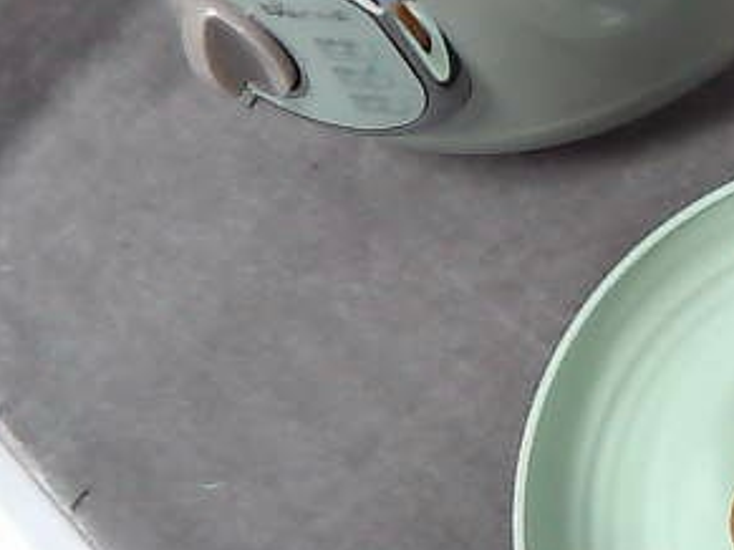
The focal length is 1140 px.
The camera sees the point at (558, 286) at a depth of 36 cm.
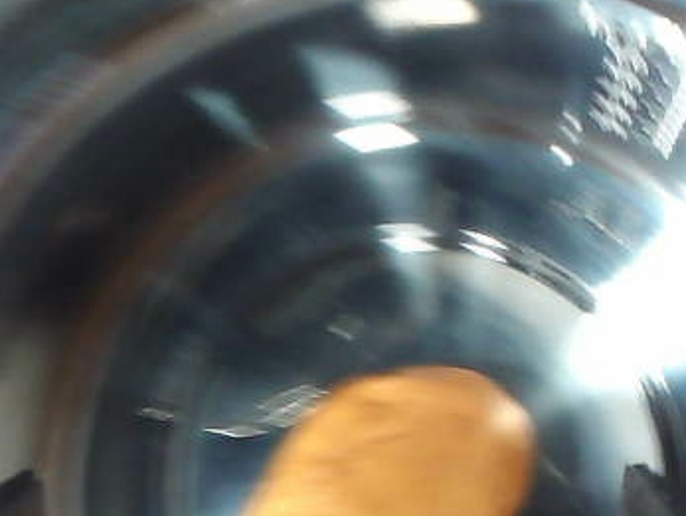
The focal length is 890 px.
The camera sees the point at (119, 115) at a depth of 21 cm.
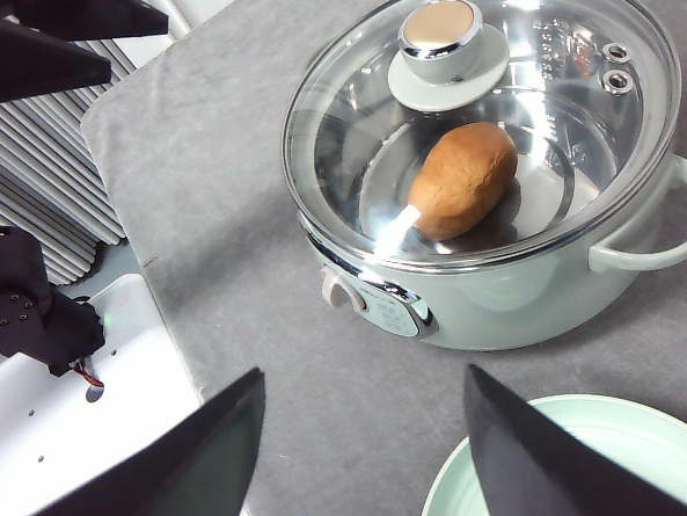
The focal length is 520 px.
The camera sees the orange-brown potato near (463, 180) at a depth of 34 cm.
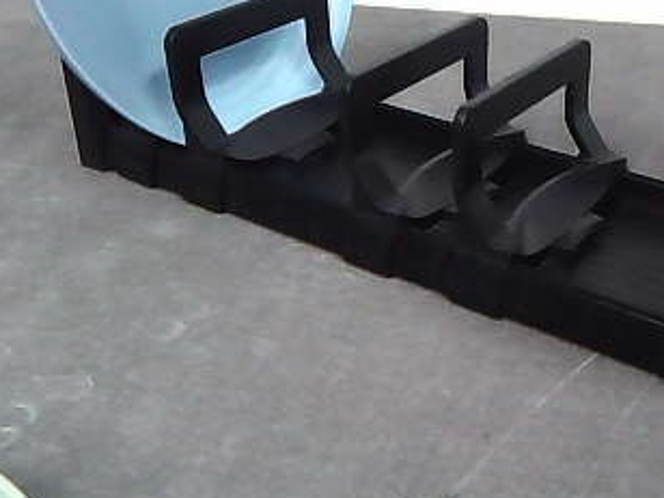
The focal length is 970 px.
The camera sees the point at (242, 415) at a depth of 33 cm.
